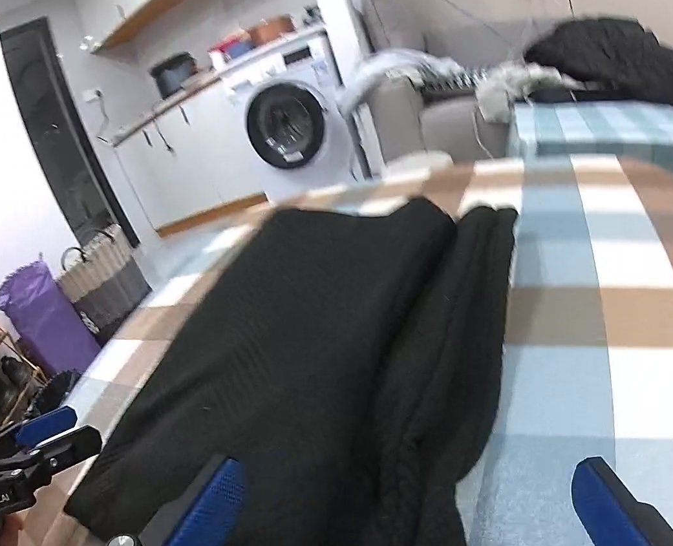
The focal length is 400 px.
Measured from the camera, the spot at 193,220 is 118 in away.
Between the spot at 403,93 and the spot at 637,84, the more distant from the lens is the spot at 403,93.
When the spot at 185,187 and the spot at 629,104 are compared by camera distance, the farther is the spot at 185,187.
